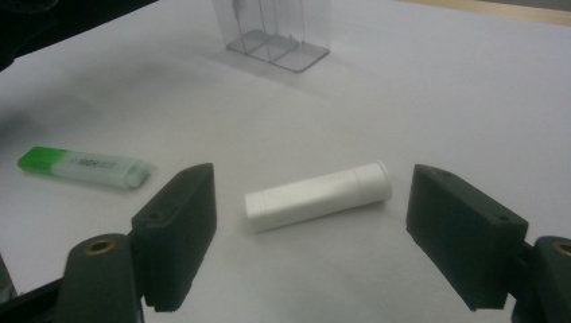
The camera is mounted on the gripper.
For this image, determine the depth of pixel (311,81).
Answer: 29.8cm.
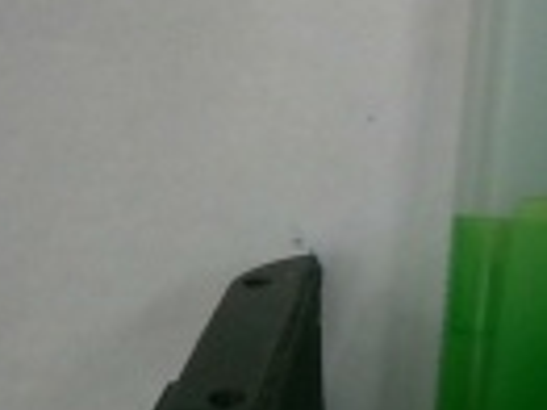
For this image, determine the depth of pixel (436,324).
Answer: 10.8cm.
